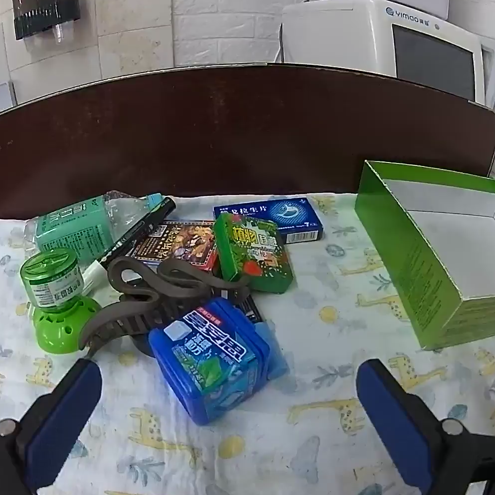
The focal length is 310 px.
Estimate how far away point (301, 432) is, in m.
0.17
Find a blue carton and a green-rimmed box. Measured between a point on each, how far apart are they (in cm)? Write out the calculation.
Blue carton: at (210, 354), depth ≈ 15.9 cm
Green-rimmed box: at (465, 251), depth ≈ 29.2 cm
Offset across the image ≈ 30.1 cm
Depth offset = 29.2 − 15.9 = 13.3 cm
Distance = √(offset across the image² + depth offset²) = √(30.1² + 13.3²) = 32.9 cm
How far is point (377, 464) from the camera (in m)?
0.15
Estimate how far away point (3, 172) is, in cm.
26.8
